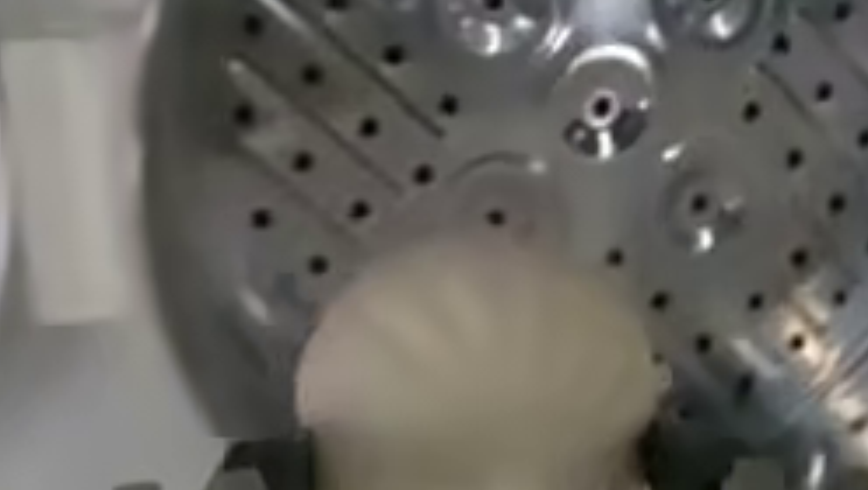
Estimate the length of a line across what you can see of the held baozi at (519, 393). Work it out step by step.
Physical size: about 7.7 cm
Edges: (295, 393), (663, 393)
Size in the image = 663 - 295 = 368 px
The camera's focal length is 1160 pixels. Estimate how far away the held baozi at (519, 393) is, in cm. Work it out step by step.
Depth = focal length * physical size / size in the image = 1160 * 7.7 / 368 = 24.3 cm
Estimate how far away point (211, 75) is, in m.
0.36
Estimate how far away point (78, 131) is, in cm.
30.8
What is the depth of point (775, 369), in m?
0.42
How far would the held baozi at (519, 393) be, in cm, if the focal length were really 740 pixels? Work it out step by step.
Depth = focal length * physical size / size in the image = 740 * 7.7 / 368 = 15.5 cm
